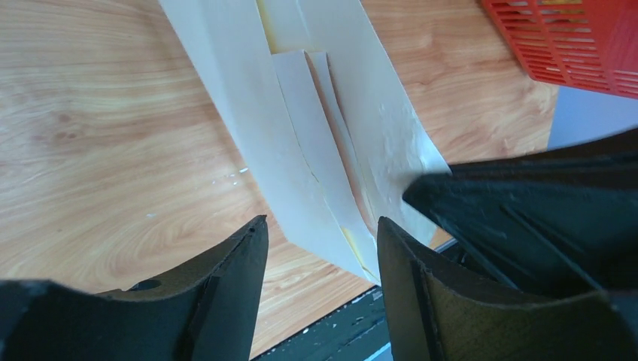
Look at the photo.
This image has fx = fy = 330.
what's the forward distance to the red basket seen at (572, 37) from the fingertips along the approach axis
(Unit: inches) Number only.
10.5
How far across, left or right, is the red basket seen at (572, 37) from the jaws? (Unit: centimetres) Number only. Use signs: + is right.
+27.2
